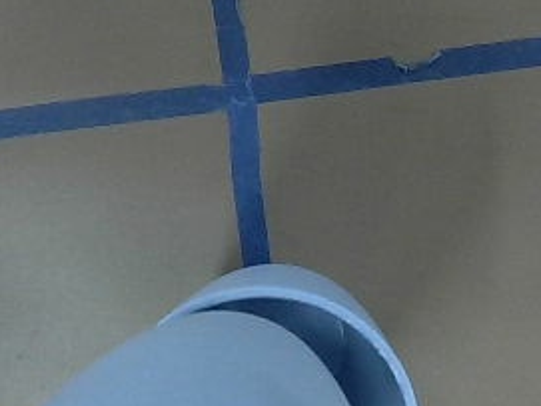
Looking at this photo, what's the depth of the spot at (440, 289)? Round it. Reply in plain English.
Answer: It's about 33 cm away.
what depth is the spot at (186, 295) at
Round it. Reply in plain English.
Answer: Looks like 33 cm.
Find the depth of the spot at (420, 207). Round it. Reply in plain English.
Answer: It's 32 cm away.
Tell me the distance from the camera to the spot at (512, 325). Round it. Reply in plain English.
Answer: Somewhere near 33 cm.
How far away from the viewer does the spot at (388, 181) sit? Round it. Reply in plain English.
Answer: About 32 cm.
